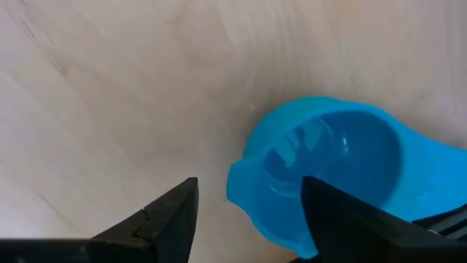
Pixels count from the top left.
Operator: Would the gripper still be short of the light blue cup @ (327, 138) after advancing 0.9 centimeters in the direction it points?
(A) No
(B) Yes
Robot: B
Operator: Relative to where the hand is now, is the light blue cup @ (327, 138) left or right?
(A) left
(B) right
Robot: B
